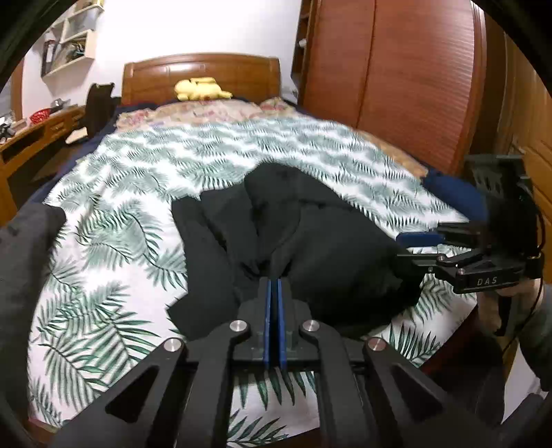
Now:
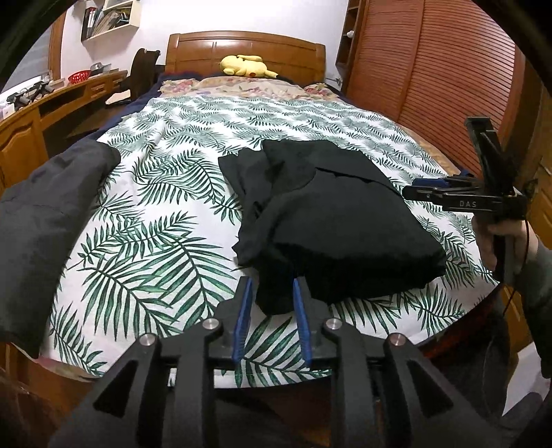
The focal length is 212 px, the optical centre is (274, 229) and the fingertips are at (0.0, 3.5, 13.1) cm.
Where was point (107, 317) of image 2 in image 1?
[66, 392]
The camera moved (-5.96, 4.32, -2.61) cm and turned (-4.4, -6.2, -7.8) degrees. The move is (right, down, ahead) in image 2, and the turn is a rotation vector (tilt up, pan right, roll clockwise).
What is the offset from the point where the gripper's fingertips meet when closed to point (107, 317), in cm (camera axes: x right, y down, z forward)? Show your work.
Same point in image 1: (66, 392)
Lens distortion: too large to triangulate
Depth by eye ≈ 12.9 cm
Right of the camera ≈ -14.4 cm
Down from the camera ≈ 7.7 cm
From the fingertips = (right, down, depth) - fingertips = (-14.4, 7.7, 12.9) - (0.0, 3.5, 13.1) = (-14.4, 4.2, -0.2) cm
Between the fingers? no
